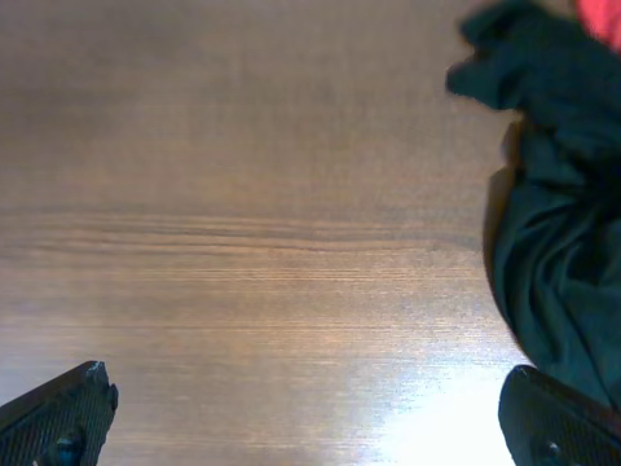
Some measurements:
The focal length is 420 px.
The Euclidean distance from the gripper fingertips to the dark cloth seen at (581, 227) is 36 cm.
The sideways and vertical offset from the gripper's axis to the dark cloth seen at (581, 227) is 24 cm to the right and 8 cm down.
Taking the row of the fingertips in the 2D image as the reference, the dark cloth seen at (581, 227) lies above it.
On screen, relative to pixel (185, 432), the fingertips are higher.
